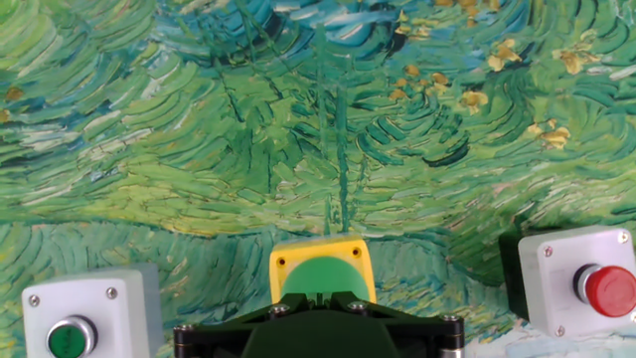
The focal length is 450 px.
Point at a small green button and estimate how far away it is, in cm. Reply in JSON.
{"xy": [67, 339], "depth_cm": 29.5}
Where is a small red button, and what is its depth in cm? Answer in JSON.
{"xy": [610, 284], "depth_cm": 30.0}
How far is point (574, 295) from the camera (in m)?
0.326
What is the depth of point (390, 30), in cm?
39.0
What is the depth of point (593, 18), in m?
0.397
